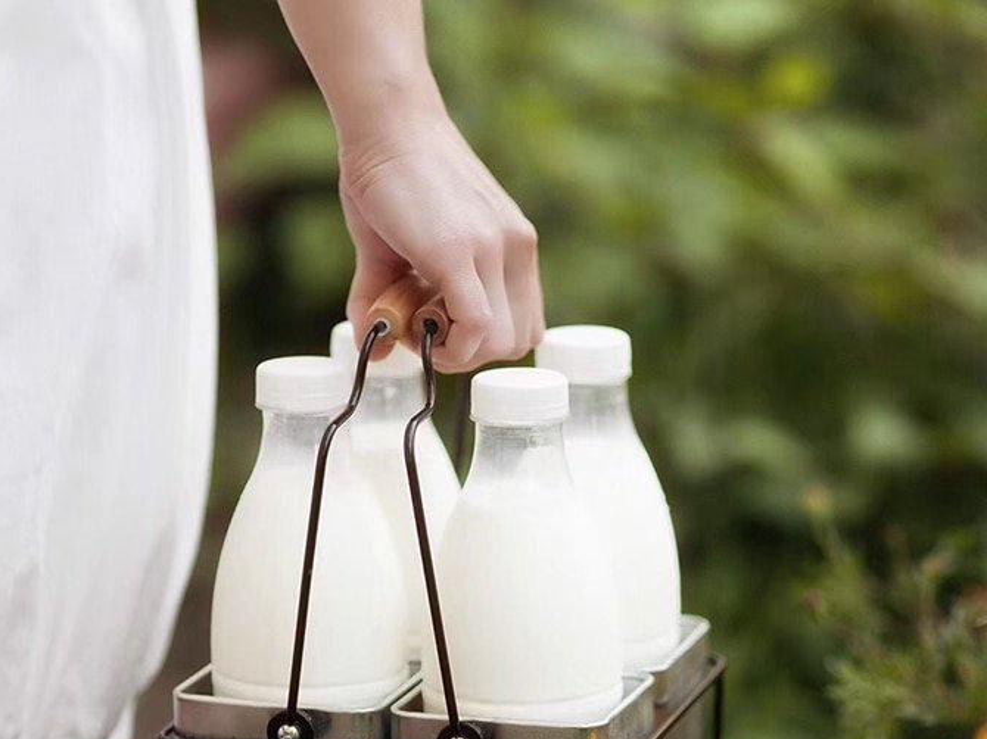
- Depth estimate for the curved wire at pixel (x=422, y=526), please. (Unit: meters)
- about 1.30 m
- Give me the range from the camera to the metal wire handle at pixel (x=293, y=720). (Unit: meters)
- about 1.33 m
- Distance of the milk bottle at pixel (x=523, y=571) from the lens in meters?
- about 1.33 m
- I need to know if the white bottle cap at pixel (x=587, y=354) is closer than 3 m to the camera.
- yes
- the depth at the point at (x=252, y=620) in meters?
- about 1.37 m
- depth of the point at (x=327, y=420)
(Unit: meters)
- about 1.39 m
